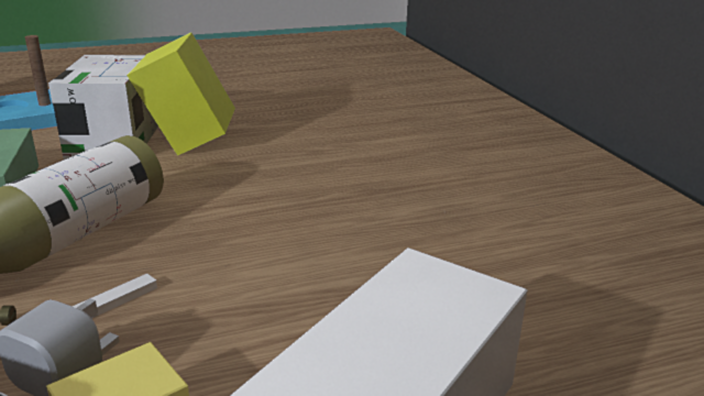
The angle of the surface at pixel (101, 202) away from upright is 6°.
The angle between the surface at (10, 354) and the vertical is 0°.
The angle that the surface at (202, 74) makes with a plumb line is 26°.
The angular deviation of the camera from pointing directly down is 63°.
